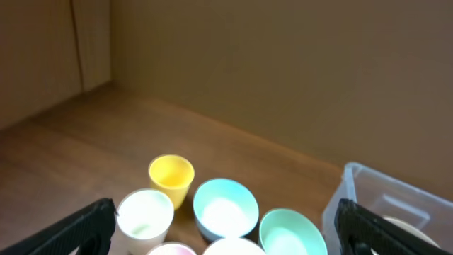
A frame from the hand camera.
Is the yellow cup's width under 6 cm? Return a boolean. -> False
How far are the blue bowl located at (225, 205) and the yellow cup located at (170, 170) from each other? Give it in centimeters. Reply in plain English. -> They're about 13.1 cm apart.
